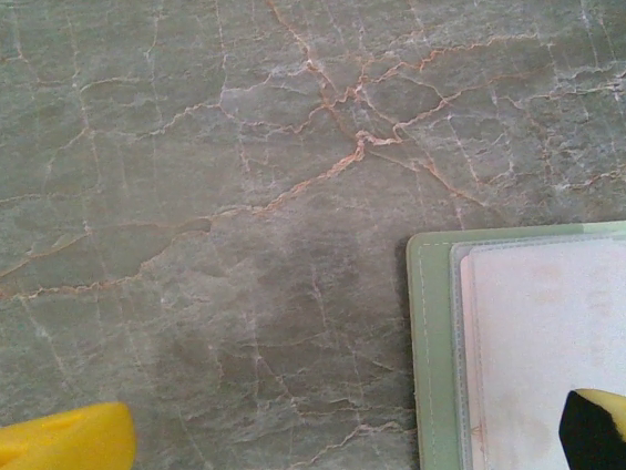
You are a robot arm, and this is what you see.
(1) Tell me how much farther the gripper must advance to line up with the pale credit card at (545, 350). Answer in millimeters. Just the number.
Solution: 37
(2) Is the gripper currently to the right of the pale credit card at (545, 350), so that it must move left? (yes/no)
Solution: no
